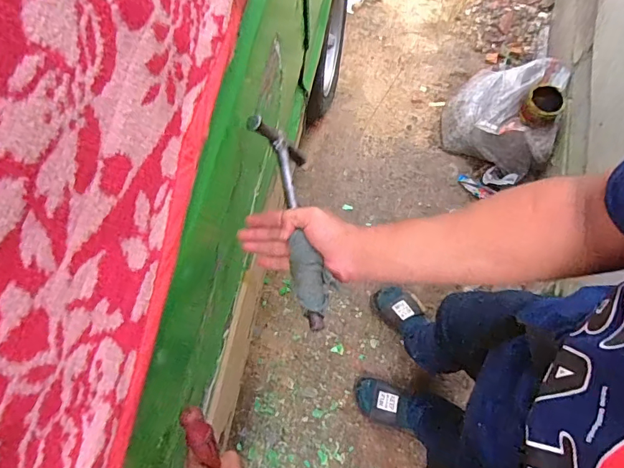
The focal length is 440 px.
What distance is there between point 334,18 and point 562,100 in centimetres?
72.7

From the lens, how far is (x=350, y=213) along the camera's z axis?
1.419 metres

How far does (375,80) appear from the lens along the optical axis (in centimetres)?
159.2

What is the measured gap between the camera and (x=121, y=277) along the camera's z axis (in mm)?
317

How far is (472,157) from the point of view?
1.456m

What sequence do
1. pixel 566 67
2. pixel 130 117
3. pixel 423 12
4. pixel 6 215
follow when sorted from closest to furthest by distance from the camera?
pixel 6 215 < pixel 130 117 < pixel 566 67 < pixel 423 12

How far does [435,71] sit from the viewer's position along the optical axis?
5.284ft

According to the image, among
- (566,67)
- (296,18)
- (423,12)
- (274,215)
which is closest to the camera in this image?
(274,215)

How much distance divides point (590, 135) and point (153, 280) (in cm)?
110.1

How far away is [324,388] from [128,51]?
1.105 meters

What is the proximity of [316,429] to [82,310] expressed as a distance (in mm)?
1040

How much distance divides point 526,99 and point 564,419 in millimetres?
1174

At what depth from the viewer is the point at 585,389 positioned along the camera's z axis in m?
0.291

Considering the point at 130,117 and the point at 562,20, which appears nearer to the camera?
the point at 130,117

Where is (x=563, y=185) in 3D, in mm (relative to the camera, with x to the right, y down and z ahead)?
(223, -43, 389)

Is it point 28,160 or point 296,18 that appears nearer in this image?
point 28,160

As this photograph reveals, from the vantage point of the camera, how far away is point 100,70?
272 mm

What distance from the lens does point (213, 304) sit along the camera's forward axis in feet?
1.804

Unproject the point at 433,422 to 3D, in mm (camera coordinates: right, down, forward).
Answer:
(294, 456, 1061)

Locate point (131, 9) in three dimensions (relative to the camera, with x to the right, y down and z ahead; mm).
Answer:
(-119, -147, 288)

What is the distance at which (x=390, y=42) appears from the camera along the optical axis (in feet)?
5.439

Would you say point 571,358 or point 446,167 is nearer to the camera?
point 571,358

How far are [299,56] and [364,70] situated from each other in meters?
0.799
